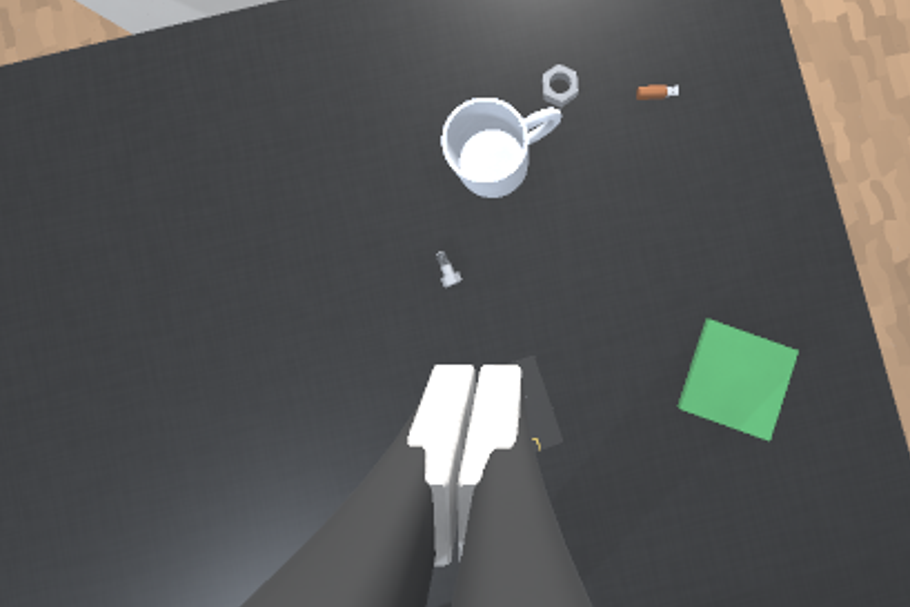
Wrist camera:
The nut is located 41.7 cm from the end effector's fingertips.
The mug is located 39.4 cm from the end effector's fingertips.
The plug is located 42.6 cm from the end effector's fingertips.
